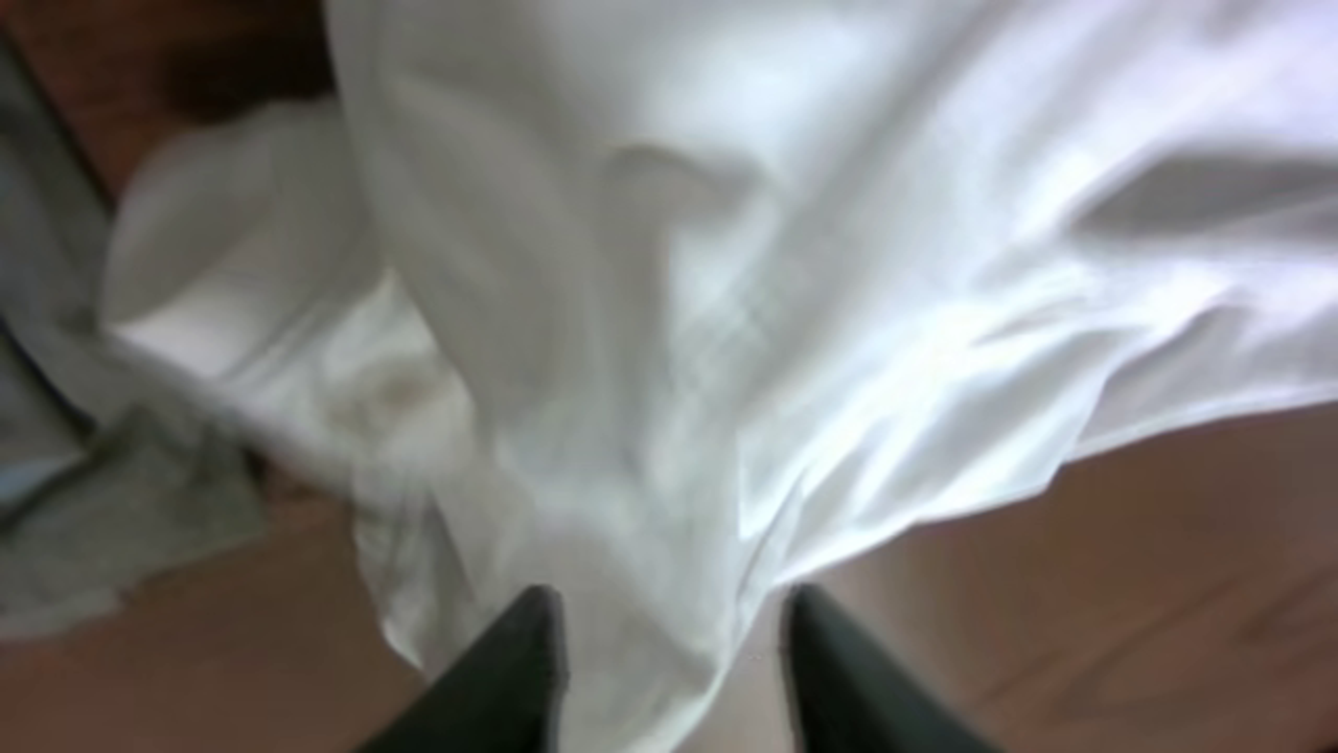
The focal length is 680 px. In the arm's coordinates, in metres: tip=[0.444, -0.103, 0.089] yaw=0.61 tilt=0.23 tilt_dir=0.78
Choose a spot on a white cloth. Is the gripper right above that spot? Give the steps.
White cloth: at (695, 293)
Where the gripper would land: (604, 413)
Offset right in the picture ≈ 0.021 m
Offset up in the picture ≈ 0.025 m
Picture right, in the arm's axes = (cos(yaw), sin(yaw)) = (cos(0.61), sin(0.61)) = (0.820, 0.573)
Picture up, in the arm's axes = (-sin(yaw), cos(yaw)) = (-0.573, 0.820)
Move = offset right · picture right + offset up · picture up = 0.021 · (0.820, 0.573) + 0.025 · (-0.573, 0.820) = (0.003, 0.033) m
New position = tip + move = (0.444, -0.103) + (0.003, 0.033) = (0.447, -0.070) m
Distance to move = √(0.003² + 0.033²) = 0.033 m
Lined up (within 0.02 m)? 0.033 ≥ 0.02, so no
